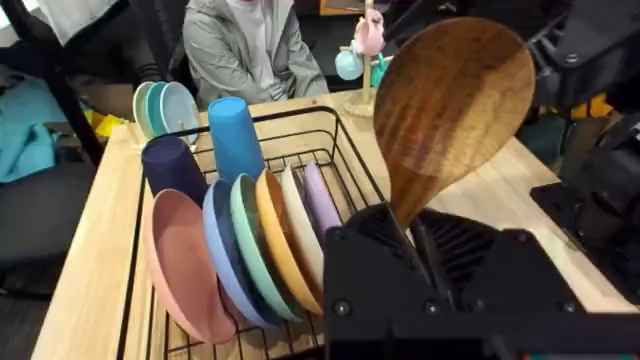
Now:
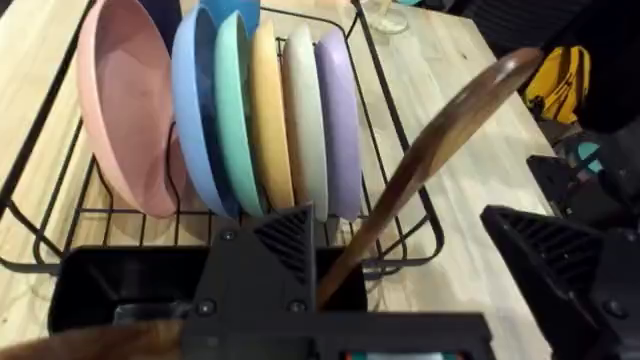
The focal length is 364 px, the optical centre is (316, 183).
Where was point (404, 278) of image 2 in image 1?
hidden
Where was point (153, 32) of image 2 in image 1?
[188, 202]
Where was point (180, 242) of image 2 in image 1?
[244, 357]
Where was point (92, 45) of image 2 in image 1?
[151, 235]
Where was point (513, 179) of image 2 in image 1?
[521, 218]
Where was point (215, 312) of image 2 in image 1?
on the gripper
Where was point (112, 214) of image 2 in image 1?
[190, 348]
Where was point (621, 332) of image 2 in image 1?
on the gripper
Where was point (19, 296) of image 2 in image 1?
out of view
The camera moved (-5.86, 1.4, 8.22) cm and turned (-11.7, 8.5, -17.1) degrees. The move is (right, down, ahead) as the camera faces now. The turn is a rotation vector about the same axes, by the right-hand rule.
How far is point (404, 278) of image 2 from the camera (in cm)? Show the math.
In image 1: hidden, so can't triangulate
Depth ≈ 36.2 cm
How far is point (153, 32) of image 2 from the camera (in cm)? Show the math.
In image 1: (188, 202)
Lens distortion: small
Corrected for the turn = (188, 202) rotated by (11.7, -8.5, 17.1) degrees = (132, 76)
Disparity in y = 76 − 32 = 44 px
Pixels from centre = 76 − 183 = -107 px
Depth = (focal length × move down − pixels from centre × move ahead) ÷ disparity = (364 × 1.4 − (-107) × 8.22) ÷ 44 = (509.6 − (-879.54)) ÷ 44 = 1389.14 ÷ 44 = 31.6 cm
